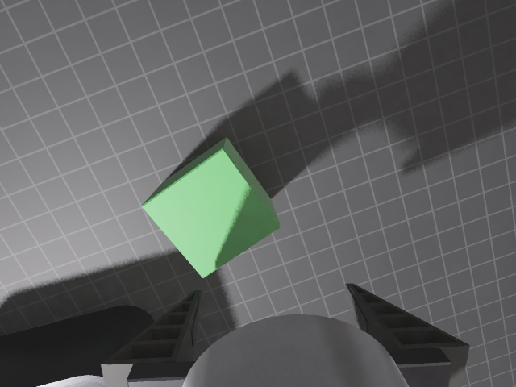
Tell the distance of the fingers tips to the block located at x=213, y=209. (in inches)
Approx. 1.8 inches.
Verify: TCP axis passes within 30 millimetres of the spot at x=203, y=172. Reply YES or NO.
NO.
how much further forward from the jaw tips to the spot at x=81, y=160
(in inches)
Approx. 2.1 inches.
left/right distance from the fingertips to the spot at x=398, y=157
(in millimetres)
Right 77 millimetres.
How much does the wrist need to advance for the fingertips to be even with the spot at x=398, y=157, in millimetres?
Approx. 58 millimetres.
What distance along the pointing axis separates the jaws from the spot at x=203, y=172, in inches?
Approx. 0.4 inches.
